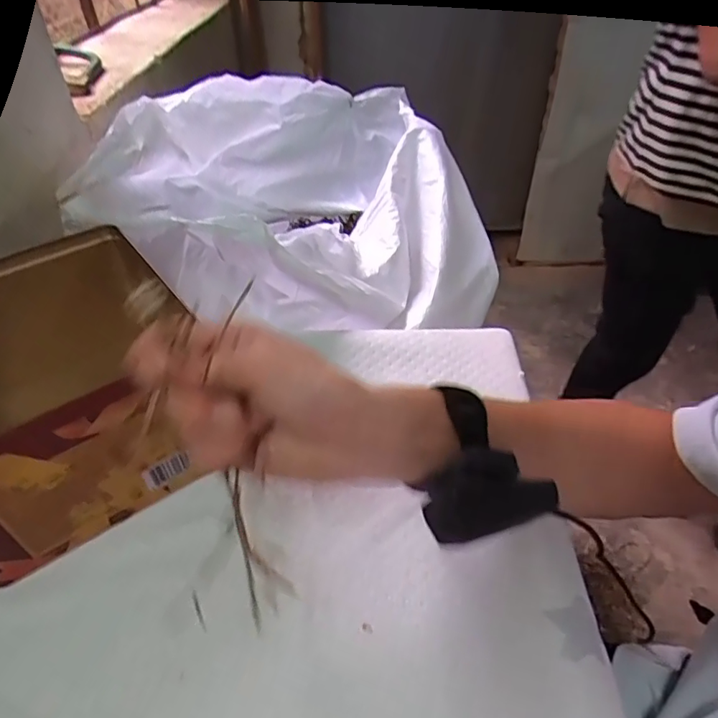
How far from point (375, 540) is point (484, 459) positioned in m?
0.117

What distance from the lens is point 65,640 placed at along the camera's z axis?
1.044ft

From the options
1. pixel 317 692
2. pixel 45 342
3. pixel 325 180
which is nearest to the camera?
pixel 317 692

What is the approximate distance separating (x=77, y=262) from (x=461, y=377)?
13.45 inches

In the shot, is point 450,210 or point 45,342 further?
point 450,210

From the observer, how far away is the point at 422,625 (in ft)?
1.043

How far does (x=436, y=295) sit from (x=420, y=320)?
40 millimetres

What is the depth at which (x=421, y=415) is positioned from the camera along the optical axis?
0.933 feet

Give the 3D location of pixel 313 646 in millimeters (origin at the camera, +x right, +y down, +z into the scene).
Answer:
(-27, 168, 312)

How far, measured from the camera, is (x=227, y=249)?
47.6cm

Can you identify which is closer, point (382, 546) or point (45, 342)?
point (382, 546)

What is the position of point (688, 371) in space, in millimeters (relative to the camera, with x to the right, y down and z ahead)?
(907, 35, 1475)

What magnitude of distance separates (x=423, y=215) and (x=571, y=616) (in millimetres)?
486

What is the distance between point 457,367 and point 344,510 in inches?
6.54

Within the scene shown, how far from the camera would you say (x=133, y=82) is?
0.787 meters

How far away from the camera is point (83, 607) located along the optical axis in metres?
0.331

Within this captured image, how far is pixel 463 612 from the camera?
0.321 m

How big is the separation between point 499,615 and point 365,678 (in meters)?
0.085

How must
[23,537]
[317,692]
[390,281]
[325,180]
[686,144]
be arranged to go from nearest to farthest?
[317,692] → [23,537] → [390,281] → [686,144] → [325,180]

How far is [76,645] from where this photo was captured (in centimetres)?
31.5

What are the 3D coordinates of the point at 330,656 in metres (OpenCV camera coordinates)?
(-0.016, 0.171, 0.308)

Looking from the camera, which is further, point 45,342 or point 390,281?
point 390,281

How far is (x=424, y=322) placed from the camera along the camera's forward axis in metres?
0.581
